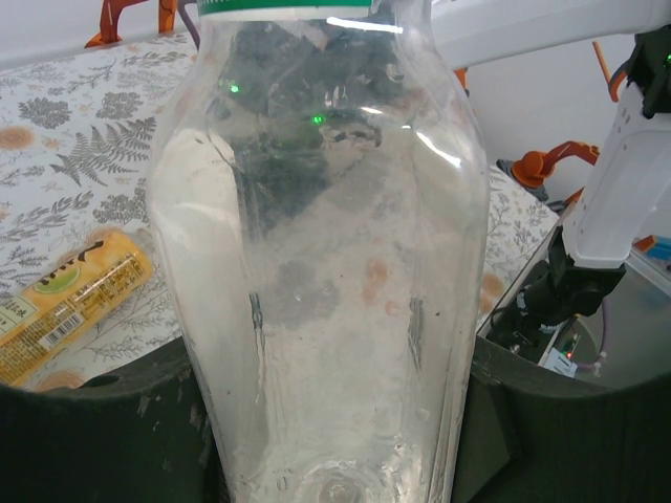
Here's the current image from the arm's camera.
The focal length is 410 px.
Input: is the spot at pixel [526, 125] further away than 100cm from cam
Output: No.
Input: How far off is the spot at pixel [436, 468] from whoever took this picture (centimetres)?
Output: 8.4cm.
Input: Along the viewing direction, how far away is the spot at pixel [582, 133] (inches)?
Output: 28.1in.
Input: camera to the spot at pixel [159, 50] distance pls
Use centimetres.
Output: 68.4cm.
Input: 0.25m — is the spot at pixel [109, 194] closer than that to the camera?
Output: No.
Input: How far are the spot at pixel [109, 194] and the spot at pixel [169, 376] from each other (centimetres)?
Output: 50.1cm.
